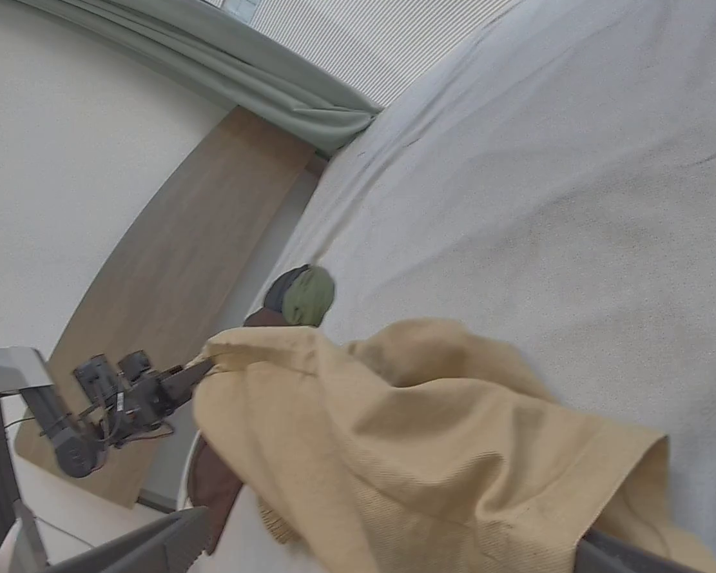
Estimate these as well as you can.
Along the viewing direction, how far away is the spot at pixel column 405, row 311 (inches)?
13

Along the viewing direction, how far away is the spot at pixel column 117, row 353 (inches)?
32

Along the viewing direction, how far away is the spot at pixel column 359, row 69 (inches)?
49

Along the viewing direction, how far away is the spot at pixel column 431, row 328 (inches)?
7

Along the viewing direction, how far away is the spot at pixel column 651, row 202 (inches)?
6

